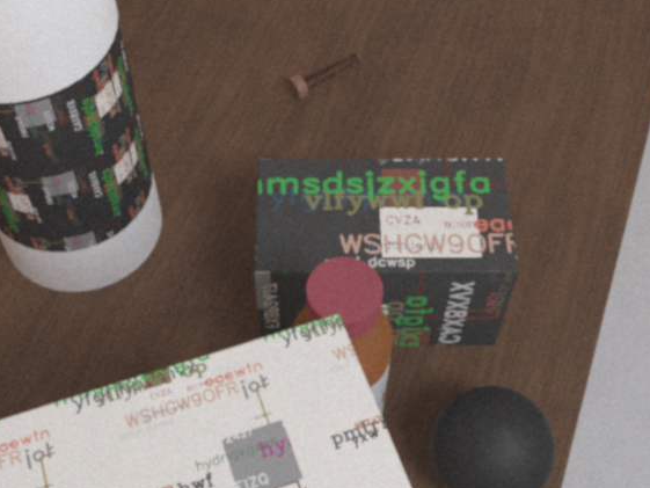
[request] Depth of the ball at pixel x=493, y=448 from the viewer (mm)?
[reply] Estimated at 442 mm.
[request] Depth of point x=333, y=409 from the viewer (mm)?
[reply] Estimated at 303 mm.
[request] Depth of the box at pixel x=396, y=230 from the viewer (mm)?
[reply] Estimated at 478 mm.
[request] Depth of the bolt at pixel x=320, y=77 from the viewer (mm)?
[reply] Estimated at 615 mm.
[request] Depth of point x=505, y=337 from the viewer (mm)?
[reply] Estimated at 533 mm.
